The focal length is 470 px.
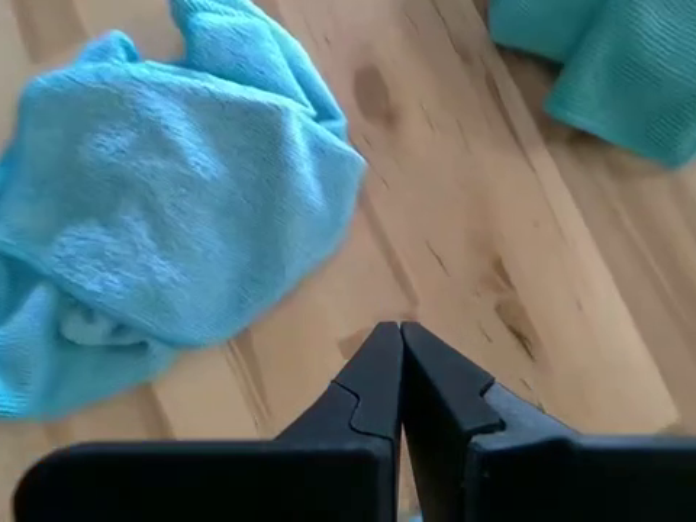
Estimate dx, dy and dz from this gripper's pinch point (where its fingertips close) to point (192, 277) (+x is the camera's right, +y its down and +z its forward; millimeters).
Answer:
(-79, -12, 89)

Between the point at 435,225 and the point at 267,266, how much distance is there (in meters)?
0.082

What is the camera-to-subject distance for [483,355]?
0.220 meters

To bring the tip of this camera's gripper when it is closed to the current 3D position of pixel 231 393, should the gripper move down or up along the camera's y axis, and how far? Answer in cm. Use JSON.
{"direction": "down", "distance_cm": 4.4}

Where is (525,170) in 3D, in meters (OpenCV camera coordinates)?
(0.086, -0.044, 0.225)

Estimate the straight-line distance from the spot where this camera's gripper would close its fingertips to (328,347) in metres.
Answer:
0.119

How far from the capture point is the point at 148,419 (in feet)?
0.740

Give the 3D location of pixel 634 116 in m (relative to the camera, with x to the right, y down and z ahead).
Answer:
(0.127, -0.064, 0.204)

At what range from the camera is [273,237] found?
201mm

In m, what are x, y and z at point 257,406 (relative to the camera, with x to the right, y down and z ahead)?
(-0.043, 0.069, 0.224)

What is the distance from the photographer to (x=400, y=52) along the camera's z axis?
23.1 centimetres

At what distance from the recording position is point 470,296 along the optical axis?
0.729ft

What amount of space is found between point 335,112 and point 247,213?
0.067 m

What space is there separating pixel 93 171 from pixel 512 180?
0.188 metres

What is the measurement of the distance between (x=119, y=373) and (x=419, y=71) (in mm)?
199

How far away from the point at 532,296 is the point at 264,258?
126 mm

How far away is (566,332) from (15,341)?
25.0cm

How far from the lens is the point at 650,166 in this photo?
0.727 feet

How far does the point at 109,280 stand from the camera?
19.7 cm

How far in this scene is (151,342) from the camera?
204 millimetres

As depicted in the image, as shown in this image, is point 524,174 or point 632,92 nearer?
point 632,92

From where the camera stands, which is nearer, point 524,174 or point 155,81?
point 155,81

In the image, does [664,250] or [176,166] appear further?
[664,250]

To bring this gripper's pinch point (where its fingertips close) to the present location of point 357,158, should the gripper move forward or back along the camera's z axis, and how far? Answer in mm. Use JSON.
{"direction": "forward", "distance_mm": 98}

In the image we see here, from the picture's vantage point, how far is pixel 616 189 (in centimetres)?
22.2
